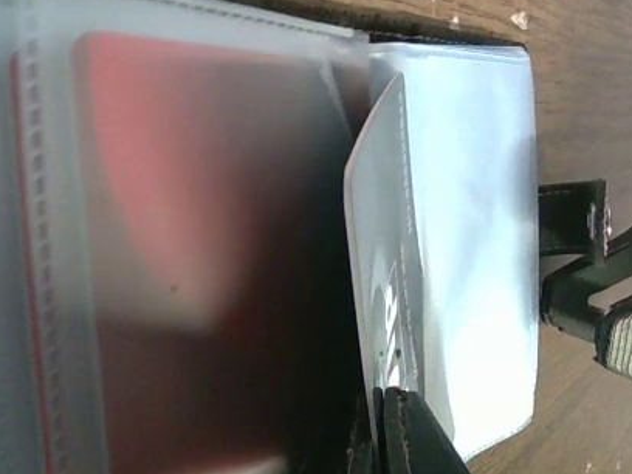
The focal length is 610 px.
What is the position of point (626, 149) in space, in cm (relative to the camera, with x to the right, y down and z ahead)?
(13.7, -3.8, 25.3)

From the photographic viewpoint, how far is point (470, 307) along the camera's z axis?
0.13 metres

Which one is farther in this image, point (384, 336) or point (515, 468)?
point (515, 468)

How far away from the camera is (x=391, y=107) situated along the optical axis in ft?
0.34

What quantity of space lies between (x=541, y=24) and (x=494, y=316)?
0.312 feet

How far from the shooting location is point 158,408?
7.3 centimetres

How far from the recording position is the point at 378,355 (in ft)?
0.33

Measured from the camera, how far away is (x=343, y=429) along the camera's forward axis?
80 mm

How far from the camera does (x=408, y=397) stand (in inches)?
3.50

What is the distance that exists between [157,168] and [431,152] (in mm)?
61

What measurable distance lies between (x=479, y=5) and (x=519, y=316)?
0.08 m

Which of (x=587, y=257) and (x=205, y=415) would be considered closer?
(x=205, y=415)

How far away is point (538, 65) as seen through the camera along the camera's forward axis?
0.18m

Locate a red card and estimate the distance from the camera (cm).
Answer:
(185, 281), 7.4 cm

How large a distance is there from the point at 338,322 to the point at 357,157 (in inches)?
1.05

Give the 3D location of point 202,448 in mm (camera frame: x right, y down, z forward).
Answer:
(-14, 26, 79)

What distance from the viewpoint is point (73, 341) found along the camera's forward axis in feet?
0.21

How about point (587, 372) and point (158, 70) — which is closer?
point (158, 70)
